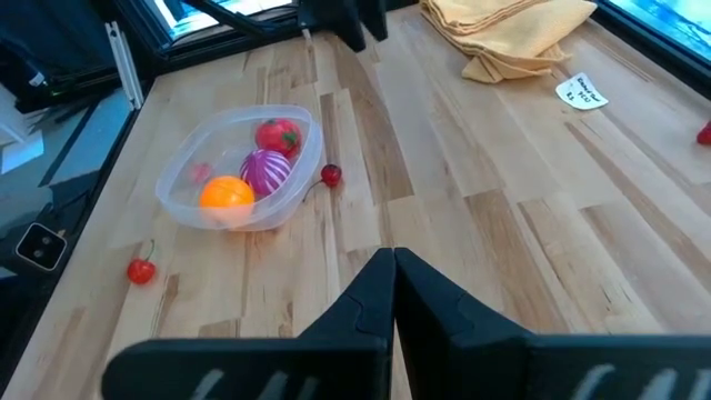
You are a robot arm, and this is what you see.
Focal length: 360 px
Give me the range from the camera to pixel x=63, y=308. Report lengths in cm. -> 36.4 cm
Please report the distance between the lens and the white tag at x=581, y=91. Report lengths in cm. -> 42.4 cm
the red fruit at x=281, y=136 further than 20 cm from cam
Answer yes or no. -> Yes
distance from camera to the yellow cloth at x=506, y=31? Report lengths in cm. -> 52.2 cm
